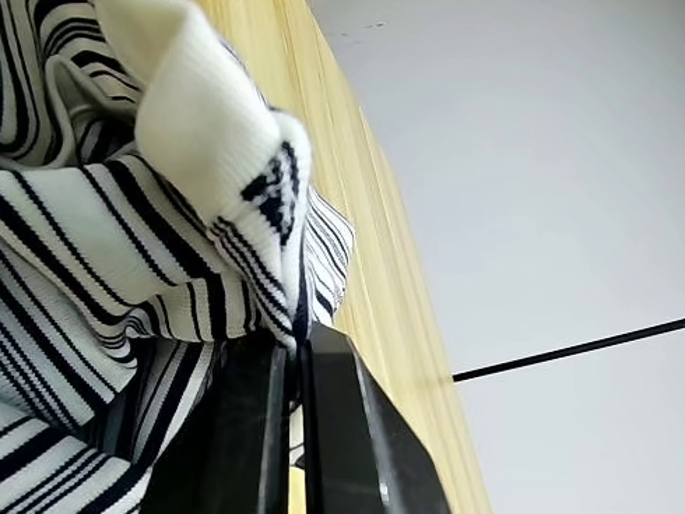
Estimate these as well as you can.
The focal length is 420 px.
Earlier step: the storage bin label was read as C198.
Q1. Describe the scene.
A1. A black gripper is at a crumpled white knit fabric with dark stripes, part of which stands up above the jaws. The fabric lies on a pale wood-grain surface with a curved edge. Beyond that edge is a plain light grey area crossed by a dark line.

Q2. What's the depth to the point located at (24, 226)?
A2. approximately 8.5 centimetres

Q3. Which is more close to camera, the spot at pixel (119, 433) or the spot at pixel (297, 317)?
A3. the spot at pixel (297, 317)

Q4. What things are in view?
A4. Striped fabric, black gripper, wood-grain surface, light grey area with a dark line

Q5. what depth is the spot at pixel (227, 247) at
A5. approximately 7.3 centimetres

Q6. Compute the depth of the spot at pixel (21, 415) in camera coordinates.
A6. approximately 8.0 centimetres

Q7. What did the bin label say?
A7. C198

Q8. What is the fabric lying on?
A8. A pale wood-grain surface

